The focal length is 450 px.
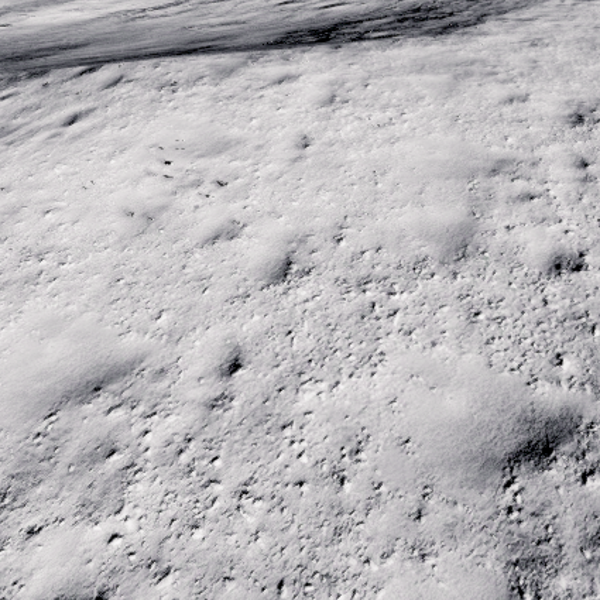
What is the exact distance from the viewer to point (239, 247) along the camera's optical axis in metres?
5.70

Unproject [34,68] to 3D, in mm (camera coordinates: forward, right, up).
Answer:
(10426, -6225, 5421)

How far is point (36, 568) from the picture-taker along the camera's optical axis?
3.51 meters

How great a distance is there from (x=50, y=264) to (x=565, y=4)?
16774 millimetres

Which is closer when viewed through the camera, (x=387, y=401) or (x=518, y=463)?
(x=518, y=463)

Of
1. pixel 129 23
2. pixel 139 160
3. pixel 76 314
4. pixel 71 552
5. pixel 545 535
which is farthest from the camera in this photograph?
pixel 129 23

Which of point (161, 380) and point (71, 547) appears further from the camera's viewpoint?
point (161, 380)

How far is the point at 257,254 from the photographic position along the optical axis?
5.60 meters

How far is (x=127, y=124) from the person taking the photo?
7600mm

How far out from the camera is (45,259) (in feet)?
18.9

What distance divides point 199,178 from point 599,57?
9.00 m

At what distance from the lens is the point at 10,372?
4.66 metres

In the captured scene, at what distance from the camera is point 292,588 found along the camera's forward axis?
3.26 m

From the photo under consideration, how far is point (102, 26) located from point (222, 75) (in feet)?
48.6

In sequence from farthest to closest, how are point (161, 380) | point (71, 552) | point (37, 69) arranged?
point (37, 69), point (161, 380), point (71, 552)

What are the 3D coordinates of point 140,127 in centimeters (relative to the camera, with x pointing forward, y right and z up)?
(755, -270, 290)

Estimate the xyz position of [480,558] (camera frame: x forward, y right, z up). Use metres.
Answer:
(3.27, 1.29, -1.85)

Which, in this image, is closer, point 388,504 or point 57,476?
point 388,504

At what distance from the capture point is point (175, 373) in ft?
14.8

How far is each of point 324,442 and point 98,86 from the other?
8.09 m

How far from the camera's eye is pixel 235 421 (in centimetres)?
415

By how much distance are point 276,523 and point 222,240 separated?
3.47m

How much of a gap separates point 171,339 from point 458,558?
326 centimetres
